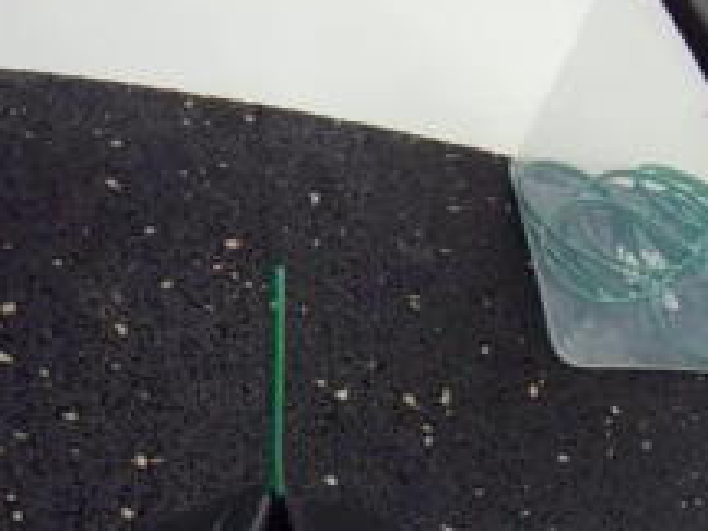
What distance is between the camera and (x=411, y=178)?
40.6cm

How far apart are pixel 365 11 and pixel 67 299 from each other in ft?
1.013

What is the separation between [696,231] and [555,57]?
316 mm

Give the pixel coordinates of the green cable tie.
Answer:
(276, 391)

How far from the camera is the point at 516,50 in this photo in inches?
21.39

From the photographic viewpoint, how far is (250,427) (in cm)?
29.4

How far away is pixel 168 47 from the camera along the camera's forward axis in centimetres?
40.8

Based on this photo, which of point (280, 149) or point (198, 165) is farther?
point (280, 149)

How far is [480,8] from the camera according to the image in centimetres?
56.2

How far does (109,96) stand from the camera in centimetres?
36.6

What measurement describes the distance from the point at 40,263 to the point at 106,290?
0.031m

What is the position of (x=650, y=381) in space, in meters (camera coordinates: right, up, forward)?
(0.166, -0.063, 0.389)

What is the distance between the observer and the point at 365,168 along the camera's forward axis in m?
0.398

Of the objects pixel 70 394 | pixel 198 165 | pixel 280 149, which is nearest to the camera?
pixel 70 394

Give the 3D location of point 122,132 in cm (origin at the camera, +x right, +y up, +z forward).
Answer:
(-11.4, 6.7, 35.5)

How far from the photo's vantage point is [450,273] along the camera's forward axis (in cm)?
37.7

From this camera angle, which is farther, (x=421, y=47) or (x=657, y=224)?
(x=421, y=47)

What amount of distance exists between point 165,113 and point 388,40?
0.600 ft
